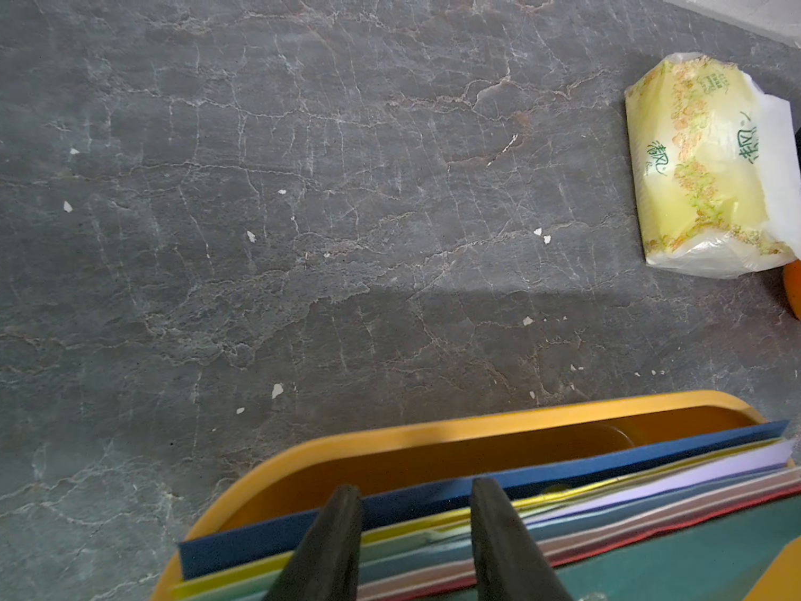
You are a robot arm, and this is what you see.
To grasp the tissue packet, what opening width is needed? 4.6 in
At what distance from the camera does the dark stone table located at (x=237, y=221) appear? 6.7 in
Give the 3D distance separating the navy envelope located at (x=266, y=545) and the tissue packet located at (x=705, y=165). 11.2 in
